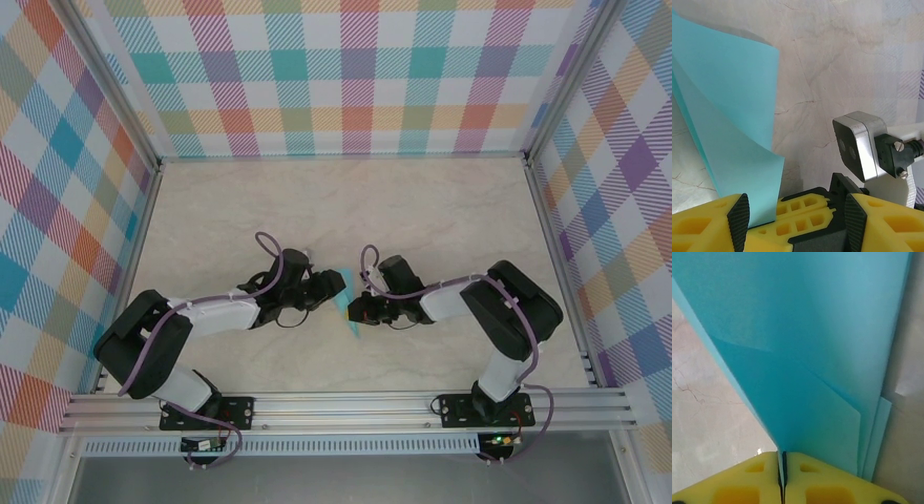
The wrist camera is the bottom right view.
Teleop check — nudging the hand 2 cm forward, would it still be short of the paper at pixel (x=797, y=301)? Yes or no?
No.
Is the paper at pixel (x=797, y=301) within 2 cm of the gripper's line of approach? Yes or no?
No.
